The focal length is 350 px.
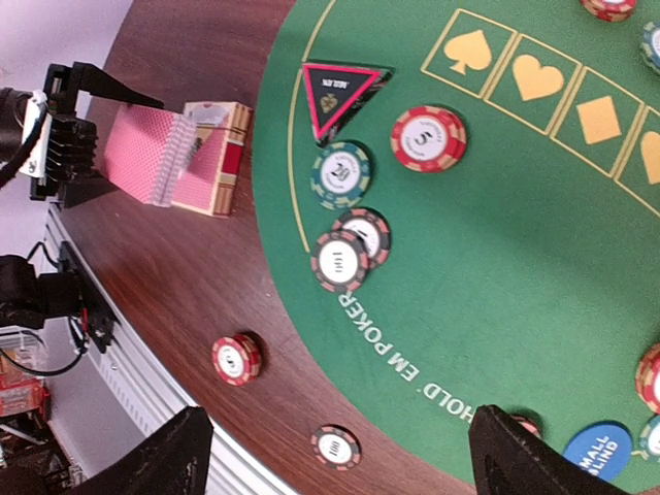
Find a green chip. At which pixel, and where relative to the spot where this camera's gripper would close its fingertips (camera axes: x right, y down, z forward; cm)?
[341,173], offset (0.3, -10.0, 12.8)

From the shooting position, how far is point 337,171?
0.725 feet

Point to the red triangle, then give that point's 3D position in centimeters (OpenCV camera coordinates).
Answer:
(341, 93), at (0.5, -9.9, 21.4)

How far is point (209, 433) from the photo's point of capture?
0.096 m

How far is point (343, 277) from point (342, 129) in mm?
98

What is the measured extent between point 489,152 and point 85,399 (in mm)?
647

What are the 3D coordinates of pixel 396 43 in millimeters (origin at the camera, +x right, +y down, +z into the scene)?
(41, -135, 206)

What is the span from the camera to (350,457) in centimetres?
22.6

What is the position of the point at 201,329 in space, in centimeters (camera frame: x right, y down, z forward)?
(-12.0, 7.6, 29.4)

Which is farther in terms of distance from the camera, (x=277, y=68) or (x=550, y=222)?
(x=277, y=68)

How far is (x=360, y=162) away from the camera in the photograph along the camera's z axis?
0.214 meters

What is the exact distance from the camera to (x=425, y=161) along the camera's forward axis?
0.192 m

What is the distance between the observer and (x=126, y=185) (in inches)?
8.78

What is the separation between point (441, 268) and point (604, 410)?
140 mm

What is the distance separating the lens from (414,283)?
206 millimetres

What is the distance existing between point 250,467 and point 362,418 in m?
0.140

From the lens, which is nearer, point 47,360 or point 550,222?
point 550,222

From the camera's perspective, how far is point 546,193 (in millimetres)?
170

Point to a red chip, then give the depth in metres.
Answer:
[428, 137], 0.191 metres

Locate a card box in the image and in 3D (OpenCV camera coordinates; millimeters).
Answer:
[217, 144], at (-92, -78, 254)

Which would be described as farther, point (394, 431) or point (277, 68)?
point (277, 68)
